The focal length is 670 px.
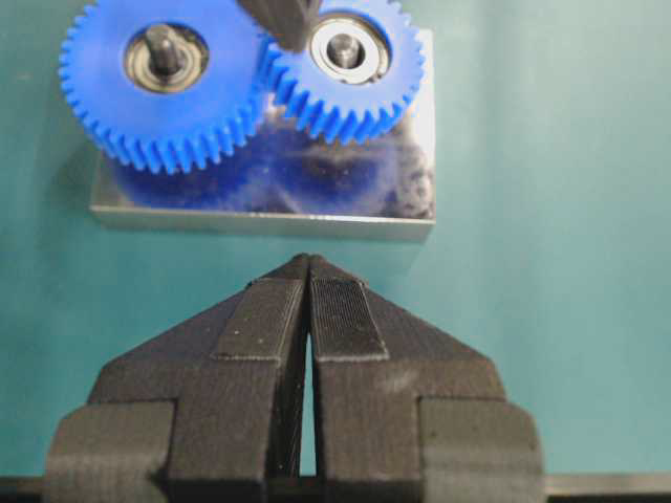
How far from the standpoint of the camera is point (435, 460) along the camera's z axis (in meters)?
0.071

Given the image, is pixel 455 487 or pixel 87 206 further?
pixel 87 206

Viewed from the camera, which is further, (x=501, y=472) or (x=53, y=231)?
(x=53, y=231)

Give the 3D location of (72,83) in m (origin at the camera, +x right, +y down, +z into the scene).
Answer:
(-0.095, -0.062, 0.253)

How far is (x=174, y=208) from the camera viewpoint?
0.925ft

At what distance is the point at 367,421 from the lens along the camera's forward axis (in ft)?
0.249

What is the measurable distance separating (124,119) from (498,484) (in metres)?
0.213

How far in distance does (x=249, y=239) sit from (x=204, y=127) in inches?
2.62

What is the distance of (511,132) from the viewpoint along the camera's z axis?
0.322 meters

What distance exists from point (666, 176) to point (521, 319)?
0.341 feet

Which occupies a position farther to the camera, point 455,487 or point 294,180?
point 294,180

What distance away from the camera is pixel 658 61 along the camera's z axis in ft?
1.111

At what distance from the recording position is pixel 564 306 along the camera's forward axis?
11.47 inches

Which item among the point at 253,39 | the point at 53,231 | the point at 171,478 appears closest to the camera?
the point at 171,478

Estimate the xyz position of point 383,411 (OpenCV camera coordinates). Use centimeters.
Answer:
(0.7, 1.9, 7.7)

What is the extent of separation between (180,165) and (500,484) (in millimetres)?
212

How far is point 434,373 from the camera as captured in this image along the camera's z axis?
0.269 feet

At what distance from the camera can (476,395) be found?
0.079 m

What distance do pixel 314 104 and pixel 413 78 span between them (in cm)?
3.9

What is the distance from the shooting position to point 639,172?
1.035ft

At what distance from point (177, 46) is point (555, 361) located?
201mm

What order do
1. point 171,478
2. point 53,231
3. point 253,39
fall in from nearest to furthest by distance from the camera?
point 171,478 < point 253,39 < point 53,231

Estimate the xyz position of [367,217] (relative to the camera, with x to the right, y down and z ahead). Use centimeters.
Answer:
(1.9, -1.3, 28.2)
